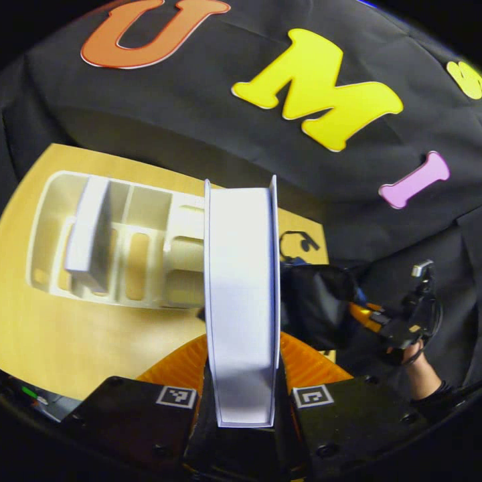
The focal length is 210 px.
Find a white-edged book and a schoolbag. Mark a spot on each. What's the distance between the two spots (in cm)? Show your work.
White-edged book: at (242, 295), depth ≈ 10.2 cm
Schoolbag: at (315, 300), depth ≈ 47.1 cm
Gap across the image ≈ 20.8 cm
Depth gap = 47.1 − 10.2 = 36.9 cm
Total distance = √(gap across the image² + depth gap²) = √(20.8² + 36.9²) = 42.4 cm
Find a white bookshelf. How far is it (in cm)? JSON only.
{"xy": [114, 247], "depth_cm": 44.4}
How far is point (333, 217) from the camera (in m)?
0.842
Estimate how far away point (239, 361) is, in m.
0.096
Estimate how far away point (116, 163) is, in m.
0.522
